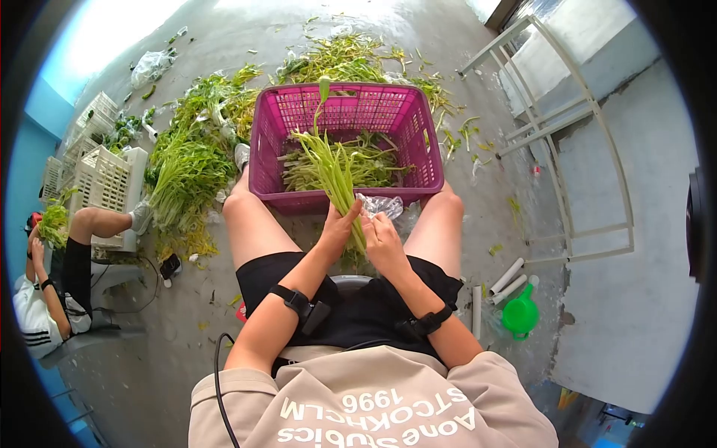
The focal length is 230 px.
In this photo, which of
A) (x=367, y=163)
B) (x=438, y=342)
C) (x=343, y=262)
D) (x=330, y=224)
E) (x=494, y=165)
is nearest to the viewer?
(x=438, y=342)

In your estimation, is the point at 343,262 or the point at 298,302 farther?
the point at 343,262

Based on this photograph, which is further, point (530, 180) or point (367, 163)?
point (530, 180)

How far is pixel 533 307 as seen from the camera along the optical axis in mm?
900

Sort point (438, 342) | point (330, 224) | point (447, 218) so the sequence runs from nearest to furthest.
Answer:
point (438, 342)
point (330, 224)
point (447, 218)

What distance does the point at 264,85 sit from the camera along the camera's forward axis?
1073mm

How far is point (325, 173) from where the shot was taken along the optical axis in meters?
0.491

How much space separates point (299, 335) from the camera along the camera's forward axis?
37.6cm

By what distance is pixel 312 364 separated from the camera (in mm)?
317

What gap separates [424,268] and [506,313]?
2.762 feet

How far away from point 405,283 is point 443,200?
333 mm

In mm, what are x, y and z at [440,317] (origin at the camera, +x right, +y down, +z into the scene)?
(153, 167, 372)

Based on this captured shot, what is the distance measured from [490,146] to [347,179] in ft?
3.877

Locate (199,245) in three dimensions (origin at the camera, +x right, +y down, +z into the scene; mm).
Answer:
(-750, 97, 916)

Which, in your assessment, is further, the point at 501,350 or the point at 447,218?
the point at 501,350

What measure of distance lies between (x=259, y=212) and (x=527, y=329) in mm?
1393

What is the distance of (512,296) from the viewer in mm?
1025

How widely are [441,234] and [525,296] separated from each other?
92.2 centimetres

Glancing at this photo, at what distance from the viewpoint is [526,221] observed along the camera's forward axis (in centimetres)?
113.8

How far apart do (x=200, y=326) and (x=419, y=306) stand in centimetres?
107.8

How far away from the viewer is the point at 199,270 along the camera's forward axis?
36.02 inches

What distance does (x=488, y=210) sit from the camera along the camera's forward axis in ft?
3.662

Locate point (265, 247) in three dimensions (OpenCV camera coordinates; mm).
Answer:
(-196, 49, 474)
